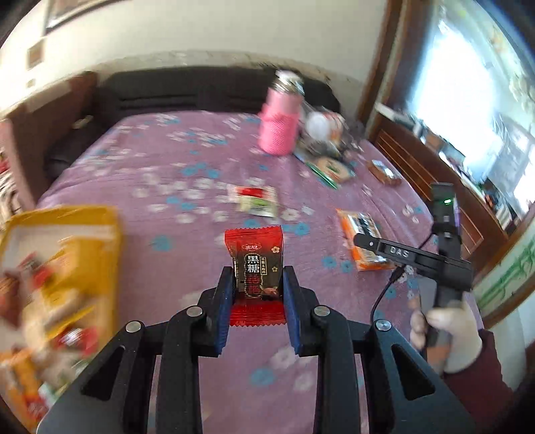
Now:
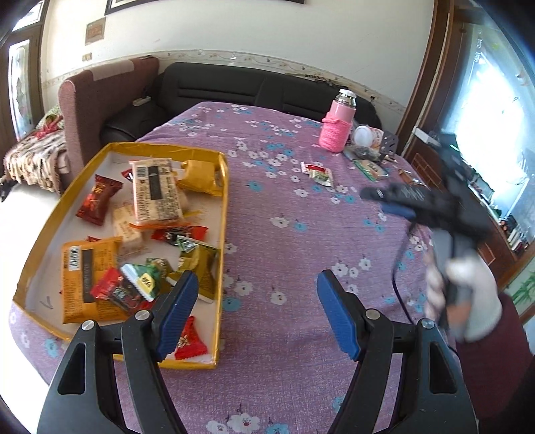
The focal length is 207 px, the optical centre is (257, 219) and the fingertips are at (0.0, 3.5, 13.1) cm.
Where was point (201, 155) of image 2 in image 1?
[89, 215]
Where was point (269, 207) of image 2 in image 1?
[178, 277]
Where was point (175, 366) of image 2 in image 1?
out of view
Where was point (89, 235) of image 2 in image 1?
[14, 340]
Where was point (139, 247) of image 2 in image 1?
[49, 359]
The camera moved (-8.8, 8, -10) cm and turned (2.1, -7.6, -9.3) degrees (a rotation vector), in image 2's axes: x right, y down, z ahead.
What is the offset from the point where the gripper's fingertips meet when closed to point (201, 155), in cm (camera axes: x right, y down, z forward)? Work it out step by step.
Match in image 1: (89, 215)
Lens distortion: too large to triangulate
Estimated depth ≈ 33.6 cm
Right of the camera ≈ -9.7 cm
Down from the camera ≈ -11.0 cm
From the fingertips = (right, down, depth) − fingertips = (-9.7, -11.0, 33.6) − (0.0, 3.5, 13.1) = (-9.7, -14.5, 20.5) cm
Between the fingers? no
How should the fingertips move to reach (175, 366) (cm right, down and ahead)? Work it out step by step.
Match in image 1: out of view, so can't triangulate
Estimated depth ≈ 11.5 cm
Right of the camera ≈ -6.1 cm
Down from the camera ≈ 10.9 cm
From the fingertips = (right, down, depth) − fingertips = (-6.1, 10.9, 11.5) − (0.0, 3.5, 13.1) = (-6.1, 7.4, -1.6) cm
Between the fingers? no
